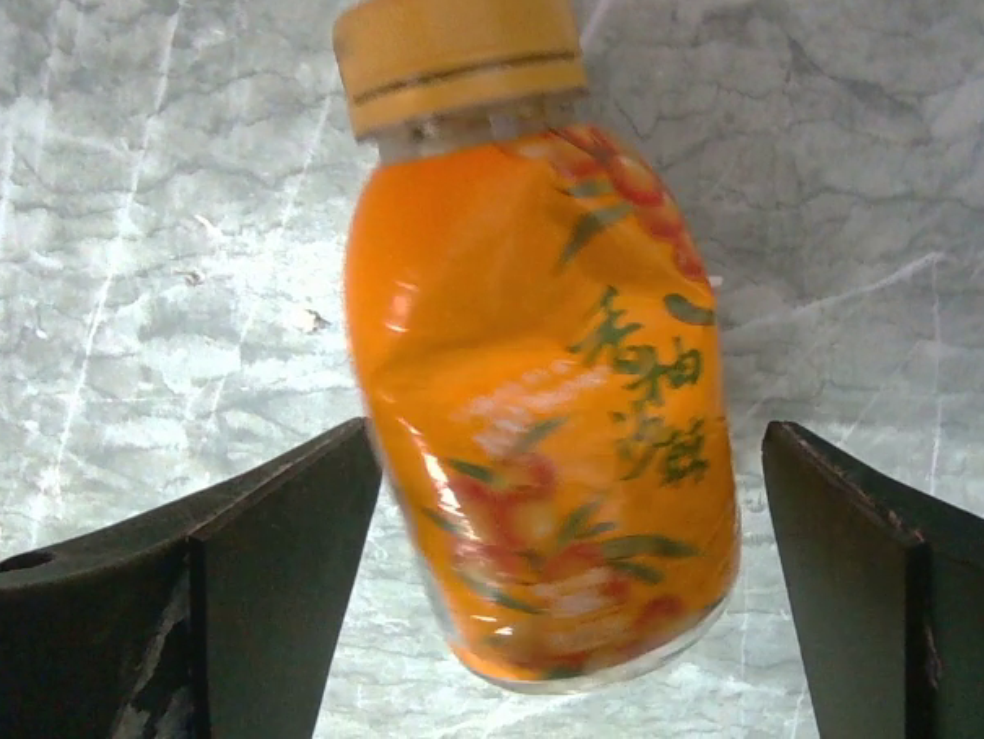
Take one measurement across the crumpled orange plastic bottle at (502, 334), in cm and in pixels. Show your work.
Actual span ≈ 6.0 cm
Edge pixels: (354, 371), (709, 283)
Span in pixels = √((709 - 354)² + (371 - 283)²) = 366 px
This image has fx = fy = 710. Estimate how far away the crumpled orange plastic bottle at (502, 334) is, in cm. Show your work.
Depth = focal length · actual span / span in pixels = 710 · 6.0 / 366 = 11.6 cm
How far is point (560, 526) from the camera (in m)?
0.11
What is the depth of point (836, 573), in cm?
10.4
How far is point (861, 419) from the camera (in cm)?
16.3
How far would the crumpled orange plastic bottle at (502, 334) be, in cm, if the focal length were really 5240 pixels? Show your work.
Depth = focal length · actual span / span in pixels = 5240 · 6.0 / 366 = 85.9 cm
